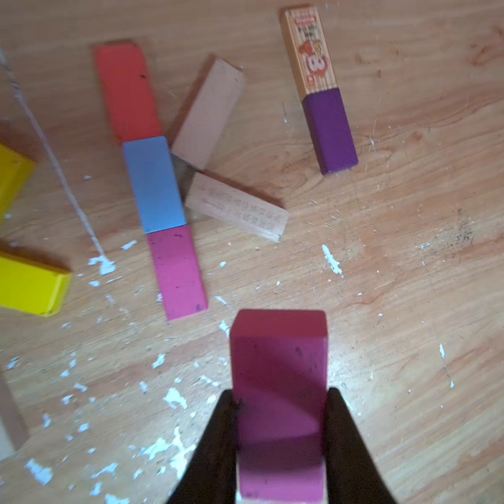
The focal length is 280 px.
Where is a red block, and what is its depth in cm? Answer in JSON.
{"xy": [120, 60], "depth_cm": 19.3}
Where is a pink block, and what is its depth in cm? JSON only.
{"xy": [279, 340], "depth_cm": 7.9}
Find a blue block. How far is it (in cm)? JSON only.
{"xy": [148, 158], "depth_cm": 19.6}
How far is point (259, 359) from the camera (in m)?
0.080
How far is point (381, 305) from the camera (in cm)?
25.4
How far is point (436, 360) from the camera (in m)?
0.268
